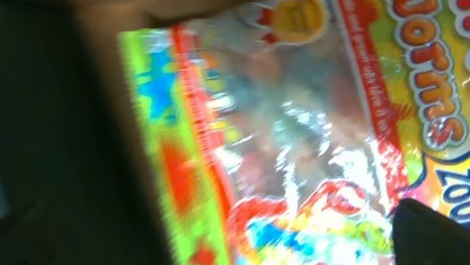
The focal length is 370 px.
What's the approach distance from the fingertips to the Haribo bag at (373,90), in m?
0.054 m

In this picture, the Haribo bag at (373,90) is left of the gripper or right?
right

